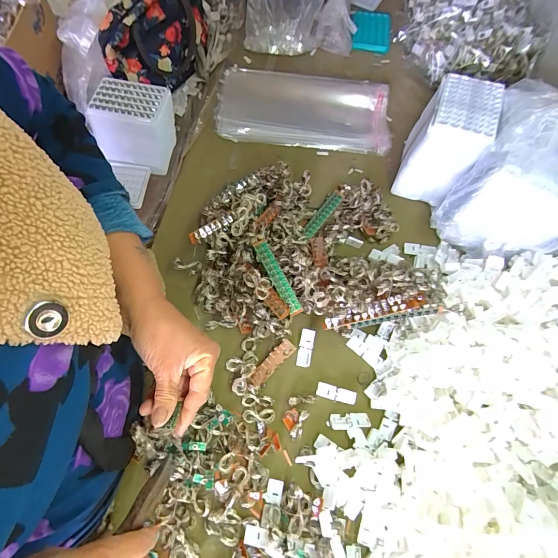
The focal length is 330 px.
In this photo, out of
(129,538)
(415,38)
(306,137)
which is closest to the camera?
(129,538)

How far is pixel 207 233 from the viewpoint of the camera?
1.664ft

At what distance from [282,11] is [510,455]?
0.886 m

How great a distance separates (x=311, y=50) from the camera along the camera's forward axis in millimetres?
769

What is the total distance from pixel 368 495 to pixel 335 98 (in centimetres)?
70.1

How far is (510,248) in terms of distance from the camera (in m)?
0.550

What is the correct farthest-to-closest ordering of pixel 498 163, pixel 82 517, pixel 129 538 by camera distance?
pixel 498 163
pixel 82 517
pixel 129 538

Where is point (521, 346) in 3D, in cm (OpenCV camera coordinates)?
(33.0, 9.4, 48.1)

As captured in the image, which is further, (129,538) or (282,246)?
(282,246)

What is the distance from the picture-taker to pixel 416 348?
49.6 centimetres

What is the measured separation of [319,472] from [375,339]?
0.206 meters

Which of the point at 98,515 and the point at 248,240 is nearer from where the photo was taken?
the point at 98,515

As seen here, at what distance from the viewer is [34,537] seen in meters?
0.259

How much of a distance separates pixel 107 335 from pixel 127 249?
4.31 inches

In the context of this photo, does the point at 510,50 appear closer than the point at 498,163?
No

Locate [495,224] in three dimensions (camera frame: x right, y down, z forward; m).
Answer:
(0.319, -0.080, 0.527)

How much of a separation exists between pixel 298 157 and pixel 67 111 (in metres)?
0.430

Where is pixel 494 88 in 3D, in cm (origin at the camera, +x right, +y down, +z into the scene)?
(32.4, -28.8, 54.4)

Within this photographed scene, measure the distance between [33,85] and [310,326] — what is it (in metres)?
0.423

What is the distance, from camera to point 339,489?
426 millimetres

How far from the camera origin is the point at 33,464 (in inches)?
7.89

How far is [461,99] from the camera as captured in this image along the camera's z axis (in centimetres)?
53.1

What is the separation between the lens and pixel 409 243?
0.596 metres
